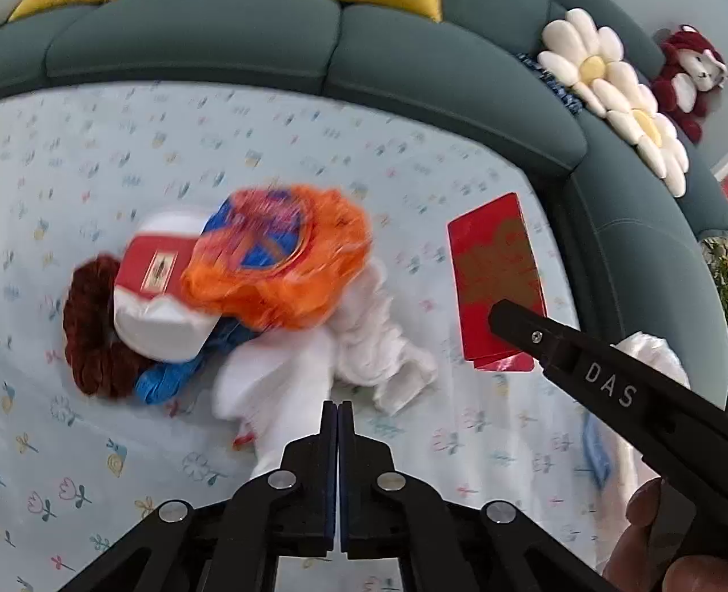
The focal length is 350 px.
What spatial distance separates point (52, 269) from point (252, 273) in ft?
0.555

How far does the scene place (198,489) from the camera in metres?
0.159

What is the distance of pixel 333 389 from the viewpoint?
0.702 ft

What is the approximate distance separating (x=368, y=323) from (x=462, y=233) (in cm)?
7.9

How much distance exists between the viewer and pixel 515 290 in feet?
0.566

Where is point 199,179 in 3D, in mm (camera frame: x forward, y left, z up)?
(256, 132, 98)

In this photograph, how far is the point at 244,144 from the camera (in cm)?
28.8

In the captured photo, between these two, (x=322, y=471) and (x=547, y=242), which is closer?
(x=322, y=471)

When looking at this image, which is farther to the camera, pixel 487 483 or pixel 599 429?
pixel 599 429

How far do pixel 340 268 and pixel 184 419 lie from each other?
12.4 centimetres

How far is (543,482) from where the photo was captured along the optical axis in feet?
0.743

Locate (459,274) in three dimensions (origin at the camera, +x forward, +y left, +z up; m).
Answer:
(0.202, -0.056, 0.013)

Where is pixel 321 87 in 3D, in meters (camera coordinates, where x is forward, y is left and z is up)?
(0.651, 0.082, 0.443)

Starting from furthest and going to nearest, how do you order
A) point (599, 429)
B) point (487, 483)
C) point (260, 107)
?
point (260, 107) > point (599, 429) > point (487, 483)

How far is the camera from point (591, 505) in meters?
0.228

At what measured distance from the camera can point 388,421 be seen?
0.214 metres

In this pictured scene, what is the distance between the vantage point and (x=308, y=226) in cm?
19.7

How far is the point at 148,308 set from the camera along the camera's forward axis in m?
0.148

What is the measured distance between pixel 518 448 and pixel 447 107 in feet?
2.268

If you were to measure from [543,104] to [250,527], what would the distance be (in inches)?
39.50

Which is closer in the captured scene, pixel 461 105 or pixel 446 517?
pixel 446 517

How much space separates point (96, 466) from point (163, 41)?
2.519 feet

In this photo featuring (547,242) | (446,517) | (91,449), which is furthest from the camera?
(547,242)
